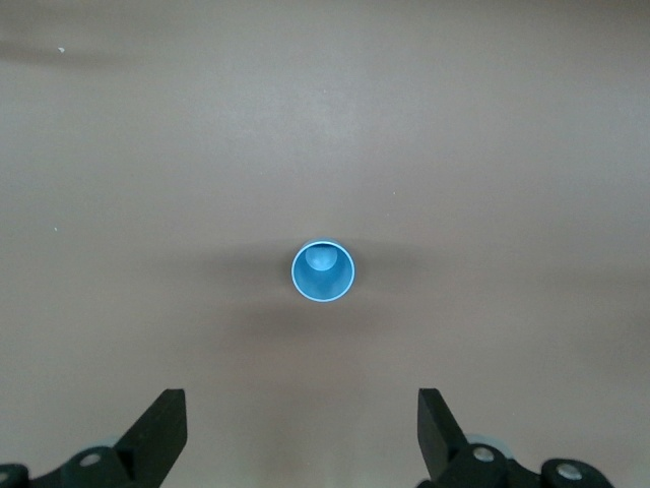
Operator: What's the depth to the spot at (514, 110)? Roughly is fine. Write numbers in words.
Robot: fifty-five centimetres
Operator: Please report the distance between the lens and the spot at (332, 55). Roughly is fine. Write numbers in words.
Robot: fifty-three centimetres
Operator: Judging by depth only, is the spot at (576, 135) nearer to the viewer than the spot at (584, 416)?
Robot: yes
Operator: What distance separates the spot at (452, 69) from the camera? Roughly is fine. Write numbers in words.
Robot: fifty-four centimetres
